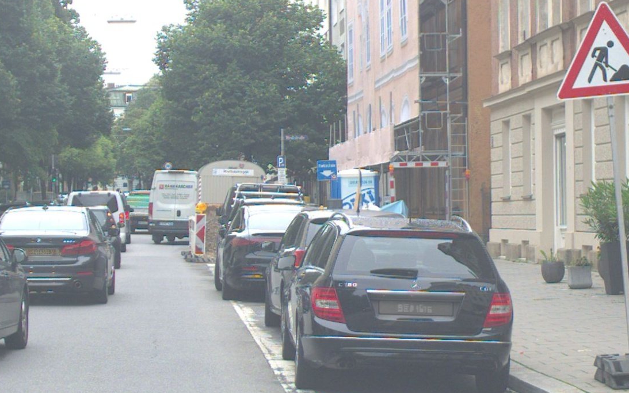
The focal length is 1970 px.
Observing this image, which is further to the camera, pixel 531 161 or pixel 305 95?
pixel 305 95

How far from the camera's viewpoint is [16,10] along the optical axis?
61382 millimetres

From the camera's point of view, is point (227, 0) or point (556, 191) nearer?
point (556, 191)

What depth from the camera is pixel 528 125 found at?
46.3 metres

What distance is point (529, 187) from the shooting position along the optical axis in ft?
152

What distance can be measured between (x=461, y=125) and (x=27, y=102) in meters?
13.5

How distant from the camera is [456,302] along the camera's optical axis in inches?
609

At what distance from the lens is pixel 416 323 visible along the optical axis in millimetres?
15528

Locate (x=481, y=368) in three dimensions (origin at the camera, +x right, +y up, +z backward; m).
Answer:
(1.33, -1.36, -15.74)

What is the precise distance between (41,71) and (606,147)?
27.7 metres

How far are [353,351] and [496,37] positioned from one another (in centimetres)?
3625

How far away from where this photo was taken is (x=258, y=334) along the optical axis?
73.3 ft

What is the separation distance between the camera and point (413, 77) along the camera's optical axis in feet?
183

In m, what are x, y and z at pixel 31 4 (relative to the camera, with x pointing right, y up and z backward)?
(-8.79, 5.94, -61.23)

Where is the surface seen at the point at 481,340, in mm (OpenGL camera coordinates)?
(1309, -1119, -15407)

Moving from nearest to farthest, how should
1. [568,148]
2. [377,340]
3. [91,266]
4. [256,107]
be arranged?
1. [377,340]
2. [91,266]
3. [568,148]
4. [256,107]

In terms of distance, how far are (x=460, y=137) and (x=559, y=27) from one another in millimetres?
16603

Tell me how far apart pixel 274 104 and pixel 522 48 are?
97.7ft

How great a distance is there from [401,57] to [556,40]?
56.2 ft

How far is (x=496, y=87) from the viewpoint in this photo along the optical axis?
51.1 meters

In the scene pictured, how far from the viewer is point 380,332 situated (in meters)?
15.5

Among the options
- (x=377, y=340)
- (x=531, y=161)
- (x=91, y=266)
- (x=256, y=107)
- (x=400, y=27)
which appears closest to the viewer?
(x=377, y=340)

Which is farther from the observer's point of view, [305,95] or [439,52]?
[305,95]
